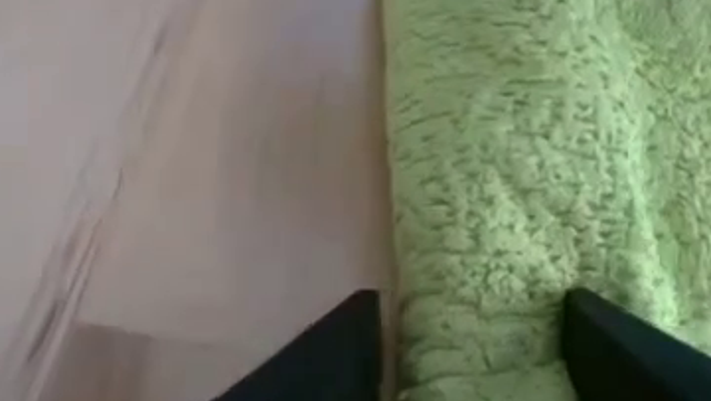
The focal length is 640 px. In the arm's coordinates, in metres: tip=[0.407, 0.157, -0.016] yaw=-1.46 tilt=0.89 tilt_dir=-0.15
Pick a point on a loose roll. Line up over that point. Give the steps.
Loose roll: pixel (496, 208)
Where the gripper would land: (473, 318)
Gap right in the picture ≈ 0.003 m
Gap up in the picture ≈ 0.019 m
Picture right, in the arm's axes = (cos(yaw), sin(yaw)) = (cos(-1.46), sin(-1.46)) = (0.111, -0.994)
Picture up, in the arm's axes = (-sin(yaw), cos(yaw)) = (0.994, 0.111)
Move = gap right × picture right + gap up × picture up = 0.003 × (0.111, -0.994) + 0.019 × (0.994, 0.111) = (0.019, -0.001) m
Goal = tip + move = (0.407, 0.157) + (0.019, -0.001) = (0.426, 0.156) m
Length of the move = √(0.019² + (-0.001)²) = 0.019 m
Lined up already (within 0.02 m)? 0.019 < 0.02, so yes
